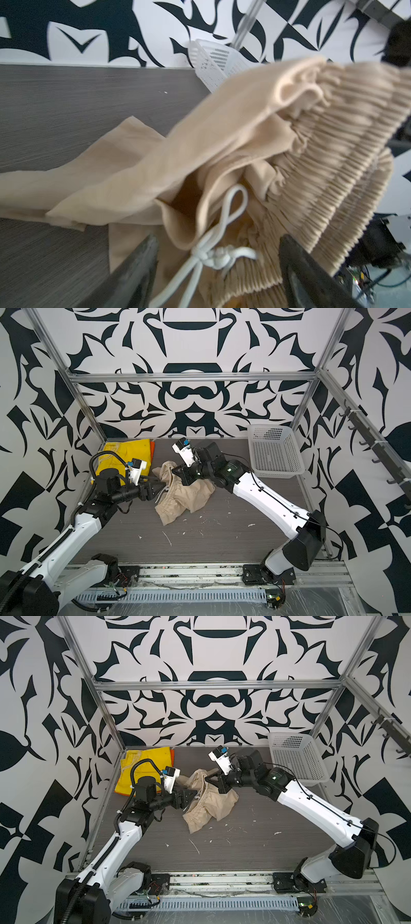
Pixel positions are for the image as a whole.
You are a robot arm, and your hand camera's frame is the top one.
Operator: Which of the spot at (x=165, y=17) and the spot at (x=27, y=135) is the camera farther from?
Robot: The spot at (x=165, y=17).
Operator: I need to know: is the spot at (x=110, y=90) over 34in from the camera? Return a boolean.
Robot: False
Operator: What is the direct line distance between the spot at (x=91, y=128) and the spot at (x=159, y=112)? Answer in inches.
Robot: 6.4in.
